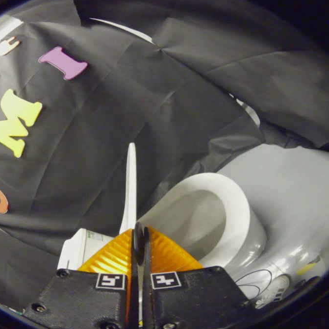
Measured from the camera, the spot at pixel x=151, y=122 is 94.3 centimetres away.
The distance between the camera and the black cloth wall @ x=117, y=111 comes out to 84.4 centimetres.
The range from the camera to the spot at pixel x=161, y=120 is 94.7 centimetres.
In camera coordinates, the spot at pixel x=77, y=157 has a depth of 84.5 centimetres.
